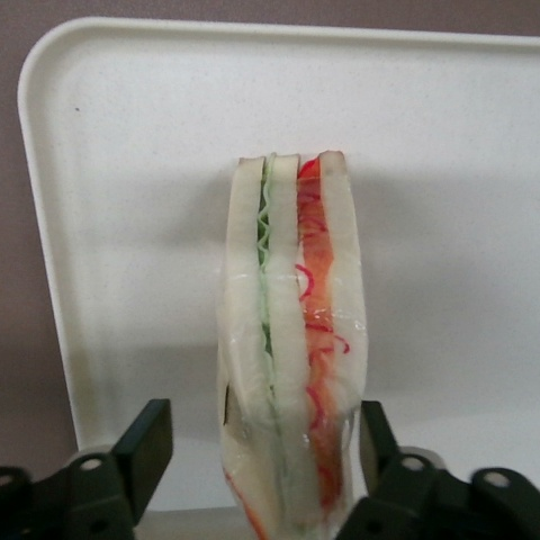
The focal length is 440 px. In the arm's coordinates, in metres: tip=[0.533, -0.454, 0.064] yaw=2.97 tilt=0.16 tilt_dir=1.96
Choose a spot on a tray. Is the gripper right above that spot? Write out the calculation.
Tray: pixel (501, 152)
Spot straight below the gripper: (267, 415)
Gap right in the picture ≈ 0.112 m
Gap up in the picture ≈ 0.092 m
Picture right, in the arm's axes = (cos(yaw), sin(yaw)) = (cos(2.97), sin(2.97)) = (-0.985, 0.171)
Picture up, in the arm's axes = (-sin(yaw), cos(yaw)) = (-0.171, -0.985)
Move = gap right * picture right + gap up * picture up = 0.112 * (-0.985, 0.171) + 0.092 * (-0.171, -0.985) = (-0.126, -0.071) m
Goal = tip + move = (0.533, -0.454) + (-0.126, -0.071) = (0.407, -0.525) m
Length of the move = sqrt((-0.126)^2 + (-0.071)^2) = 0.145 m
Lined up (within 0.02 m)? 0.145 >= 0.02, so no
